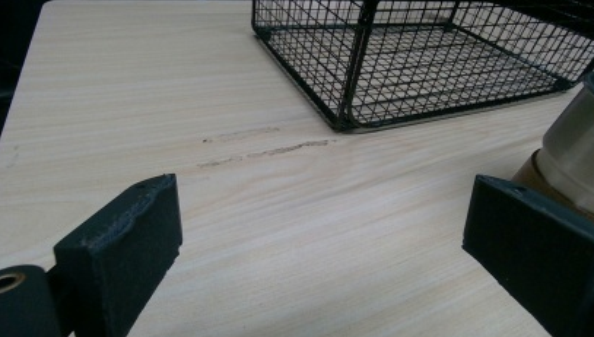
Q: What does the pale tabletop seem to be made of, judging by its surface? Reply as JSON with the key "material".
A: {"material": "wood or wood-look laminate"}
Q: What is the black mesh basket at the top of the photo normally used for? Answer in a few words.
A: Holding or storing things
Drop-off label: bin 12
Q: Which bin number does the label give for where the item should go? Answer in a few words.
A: Bin 12
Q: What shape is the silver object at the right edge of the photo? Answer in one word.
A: Cylindrical
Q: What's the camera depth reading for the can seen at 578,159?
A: 0.160 m
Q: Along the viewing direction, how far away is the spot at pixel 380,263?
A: 0.165 m
